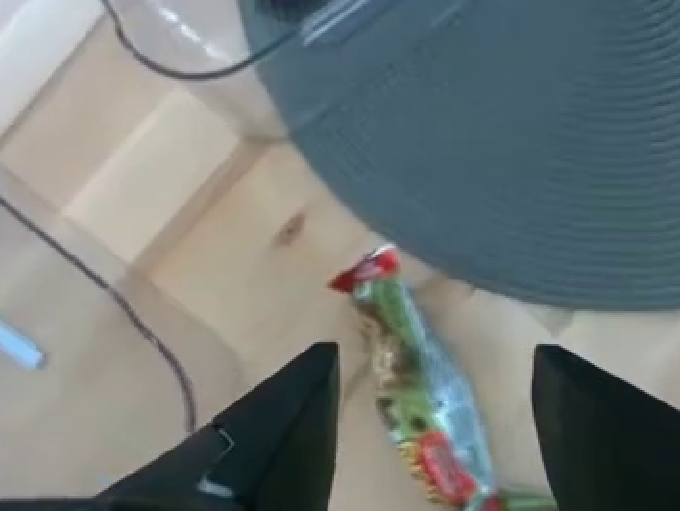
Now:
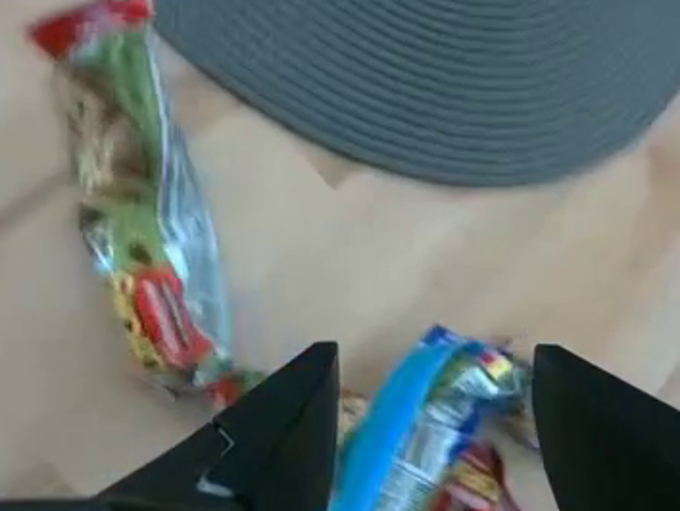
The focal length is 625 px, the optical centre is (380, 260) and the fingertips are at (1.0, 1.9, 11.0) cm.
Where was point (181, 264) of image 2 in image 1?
[447, 424]
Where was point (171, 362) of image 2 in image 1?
[450, 500]
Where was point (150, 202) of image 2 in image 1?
[419, 385]
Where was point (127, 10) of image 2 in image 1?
[384, 264]
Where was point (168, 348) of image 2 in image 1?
[446, 492]
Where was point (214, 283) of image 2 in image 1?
[473, 432]
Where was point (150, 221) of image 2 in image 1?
[422, 398]
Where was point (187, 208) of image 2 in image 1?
[445, 381]
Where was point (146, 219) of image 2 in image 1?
[419, 398]
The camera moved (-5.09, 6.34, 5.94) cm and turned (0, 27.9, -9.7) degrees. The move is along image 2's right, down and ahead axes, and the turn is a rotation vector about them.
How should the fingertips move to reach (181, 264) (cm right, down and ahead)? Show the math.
Match in image 1: (447, 424)
Lens distortion: small
Without the rotation = (447, 424) rotated by (0, -27.9, 9.7) degrees = (99, 420)
Disparity in y = 420 - 264 = 156 px
Pixels from centre = 420 - 260 = 160 px
Depth = (focal length * move down - pixels from centre * move ahead) / disparity = (625 * 6.34 - 160 * 5.94) / 156 = (3962.5 - 950.4) / 156 = 3012.1 / 156 = 19.3 cm
Right of the camera = (x - centre x) * depth / focal length = (181 - 380) * 19.3 / 625 = -6.1 cm
Down from the camera = (y - centre y) * depth / focal length = (264 - 260) * 19.3 / 625 = 0.1 cm
Offset = (right, down, depth) - fingertips = (-6.1, 0.1, 19.3) - (1.0, 1.9, 11.0) = (-7.1, -1.8, 8.3) cm
Between the fingers? no
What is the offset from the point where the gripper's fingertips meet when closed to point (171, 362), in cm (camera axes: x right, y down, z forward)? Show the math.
Match in image 1: (450, 500)
Lens distortion: small
Without the rotation = (450, 500) rotated by (0, -27.9, 9.7) degrees = (88, 502)
Disparity in y = 502 - 362 = 140 px
Pixels from centre = 502 - 260 = 242 px
Depth = (focal length * move down - pixels from centre * move ahead) / disparity = (625 * 6.34 - 242 * 5.94) / 140 = (3962.5 - 1437.48) / 140 = 2525.02 / 140 = 18.0 cm
Right of the camera = (x - centre x) * depth / focal length = (171 - 380) * 18.0 / 625 = -6.0 cm
Down from the camera = (y - centre y) * depth / focal length = (362 - 260) * 18.0 / 625 = 2.9 cm
Offset = (right, down, depth) - fingertips = (-6.0, 2.9, 18.0) - (1.0, 1.9, 11.0) = (-7.0, 1.0, 7.0) cm
Between the fingers? no
